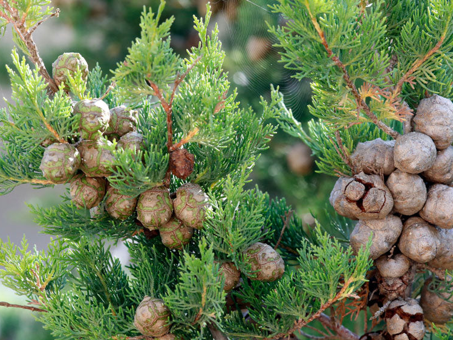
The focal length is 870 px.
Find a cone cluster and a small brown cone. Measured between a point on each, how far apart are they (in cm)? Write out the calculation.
Cone cluster: pixel (407, 224), depth ≈ 46.5 cm
Small brown cone: pixel (436, 120), depth ≈ 44.8 cm
Offset across the image ≈ 5.5 cm
Depth offset = 46.5 - 44.8 = 1.7 cm
Distance = sqrt(offset across the image^2 + depth offset^2) = sqrt(5.5^2 + 1.7^2) = 5.8 cm
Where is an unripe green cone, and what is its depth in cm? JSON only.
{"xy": [190, 205], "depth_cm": 43.1}
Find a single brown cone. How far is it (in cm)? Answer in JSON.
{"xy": [361, 197], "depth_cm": 45.0}
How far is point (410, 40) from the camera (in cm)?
42.8
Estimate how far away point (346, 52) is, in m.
0.423
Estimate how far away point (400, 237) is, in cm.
46.7
